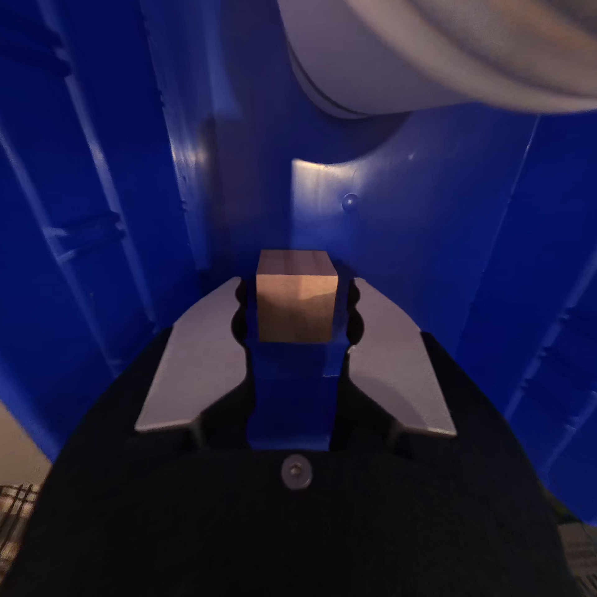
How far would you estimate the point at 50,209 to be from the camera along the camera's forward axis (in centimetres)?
6.7

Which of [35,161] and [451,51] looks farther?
[35,161]

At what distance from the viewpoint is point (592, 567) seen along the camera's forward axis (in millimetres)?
1517

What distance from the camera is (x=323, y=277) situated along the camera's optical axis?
11.8 centimetres

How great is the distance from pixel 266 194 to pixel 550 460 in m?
0.208

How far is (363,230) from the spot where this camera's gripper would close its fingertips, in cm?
4.9

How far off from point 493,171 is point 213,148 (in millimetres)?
148

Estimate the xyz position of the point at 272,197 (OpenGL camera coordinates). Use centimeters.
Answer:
(-1.4, 5.5, -13.6)

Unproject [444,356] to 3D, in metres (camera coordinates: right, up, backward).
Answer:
(0.047, -0.019, -0.081)

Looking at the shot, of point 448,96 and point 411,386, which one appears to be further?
point 411,386

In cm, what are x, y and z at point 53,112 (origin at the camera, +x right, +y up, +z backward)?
(-6.6, 5.0, -6.8)

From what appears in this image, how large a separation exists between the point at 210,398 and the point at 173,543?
0.029 meters

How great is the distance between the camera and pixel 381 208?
0.465 ft

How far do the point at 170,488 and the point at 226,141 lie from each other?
136 millimetres

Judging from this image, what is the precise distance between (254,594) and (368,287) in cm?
10.2

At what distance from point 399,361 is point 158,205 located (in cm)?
11.8

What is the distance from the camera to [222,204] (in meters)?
0.136

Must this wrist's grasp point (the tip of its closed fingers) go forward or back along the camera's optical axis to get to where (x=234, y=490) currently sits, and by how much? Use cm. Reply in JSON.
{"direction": "back", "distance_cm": 9.7}

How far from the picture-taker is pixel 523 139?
0.422ft

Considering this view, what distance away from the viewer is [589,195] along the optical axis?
109mm

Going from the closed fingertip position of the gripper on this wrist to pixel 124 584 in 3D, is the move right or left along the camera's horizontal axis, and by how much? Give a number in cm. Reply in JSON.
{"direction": "left", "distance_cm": 2.5}

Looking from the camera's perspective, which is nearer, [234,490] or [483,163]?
[234,490]

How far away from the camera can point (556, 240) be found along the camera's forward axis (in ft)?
0.401

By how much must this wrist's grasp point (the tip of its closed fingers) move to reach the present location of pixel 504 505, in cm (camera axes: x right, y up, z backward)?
(4.0, -4.9, 9.5)

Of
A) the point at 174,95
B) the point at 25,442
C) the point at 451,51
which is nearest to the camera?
the point at 451,51

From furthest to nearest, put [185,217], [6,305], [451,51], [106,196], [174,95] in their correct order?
1. [185,217]
2. [174,95]
3. [106,196]
4. [6,305]
5. [451,51]

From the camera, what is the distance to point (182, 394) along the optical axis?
6.8 cm
